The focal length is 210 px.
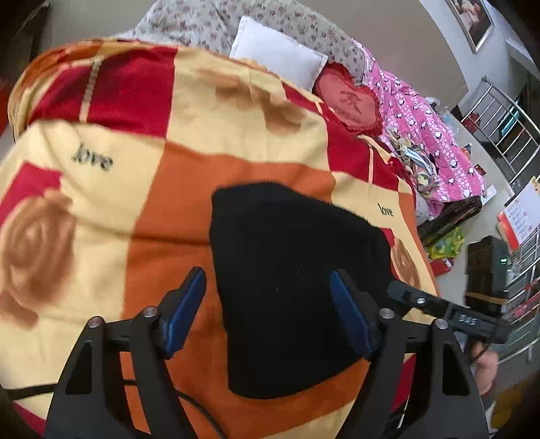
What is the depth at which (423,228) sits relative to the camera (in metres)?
1.246

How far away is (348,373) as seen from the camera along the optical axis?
15.6 cm

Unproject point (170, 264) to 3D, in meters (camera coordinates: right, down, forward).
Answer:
(-0.075, 0.034, 0.146)

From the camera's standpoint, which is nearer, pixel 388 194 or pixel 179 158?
pixel 179 158

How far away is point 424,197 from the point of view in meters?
0.775

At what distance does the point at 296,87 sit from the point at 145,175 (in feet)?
1.480

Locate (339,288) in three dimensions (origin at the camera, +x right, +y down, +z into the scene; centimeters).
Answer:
(3.7, 3.5, 10.0)

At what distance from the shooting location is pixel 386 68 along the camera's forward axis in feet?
3.418

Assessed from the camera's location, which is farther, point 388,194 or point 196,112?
point 388,194

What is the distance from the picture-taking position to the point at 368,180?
38.1cm

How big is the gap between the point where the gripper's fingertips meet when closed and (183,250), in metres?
0.074

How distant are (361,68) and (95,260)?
1.242 metres

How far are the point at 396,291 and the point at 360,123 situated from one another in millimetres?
859

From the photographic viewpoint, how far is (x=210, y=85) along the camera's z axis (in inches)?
9.08

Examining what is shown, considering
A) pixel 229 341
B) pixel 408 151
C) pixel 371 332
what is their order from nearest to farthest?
pixel 371 332, pixel 229 341, pixel 408 151

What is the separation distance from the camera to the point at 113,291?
4.39 inches

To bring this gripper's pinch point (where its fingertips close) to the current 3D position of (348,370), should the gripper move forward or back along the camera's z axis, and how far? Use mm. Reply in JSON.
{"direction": "forward", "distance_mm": 28}

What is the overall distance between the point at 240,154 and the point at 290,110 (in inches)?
4.57

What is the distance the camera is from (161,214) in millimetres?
164

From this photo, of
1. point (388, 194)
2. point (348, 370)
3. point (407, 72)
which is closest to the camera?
point (348, 370)

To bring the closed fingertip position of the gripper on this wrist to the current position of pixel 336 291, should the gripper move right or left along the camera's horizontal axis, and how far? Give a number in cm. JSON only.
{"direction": "right", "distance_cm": 3.7}

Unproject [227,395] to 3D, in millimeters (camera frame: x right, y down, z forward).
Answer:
(-29, 125, 107)

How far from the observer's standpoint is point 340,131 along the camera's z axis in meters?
0.337

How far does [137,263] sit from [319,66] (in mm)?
963

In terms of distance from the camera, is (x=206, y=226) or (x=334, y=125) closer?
(x=206, y=226)

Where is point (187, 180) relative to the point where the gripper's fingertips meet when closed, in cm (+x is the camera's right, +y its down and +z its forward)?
(-8.2, -7.6, 6.8)

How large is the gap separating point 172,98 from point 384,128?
1.108 m
